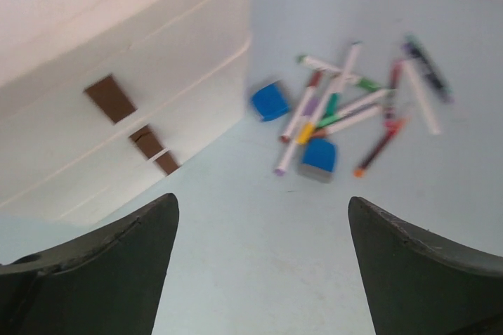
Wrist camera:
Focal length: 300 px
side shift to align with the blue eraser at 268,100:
0.007 m right
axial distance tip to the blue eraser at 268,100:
0.253 m
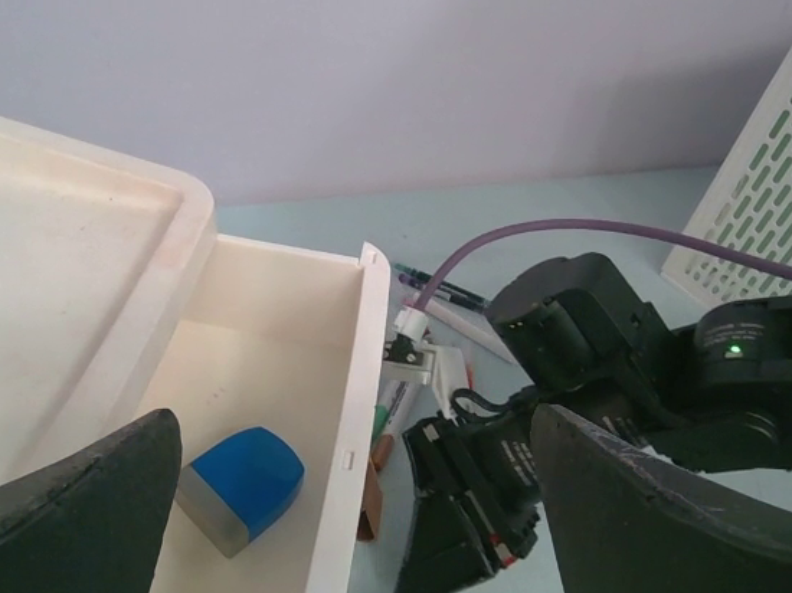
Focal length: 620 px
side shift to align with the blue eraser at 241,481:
0.051 m left
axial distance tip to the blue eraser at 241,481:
0.049 m
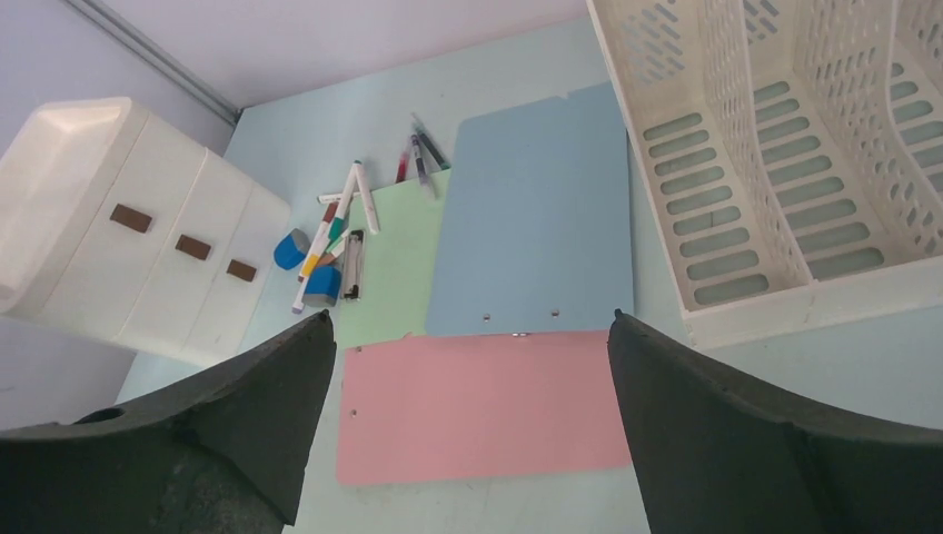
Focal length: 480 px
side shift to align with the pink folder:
0.016 m right
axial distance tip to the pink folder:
0.107 m
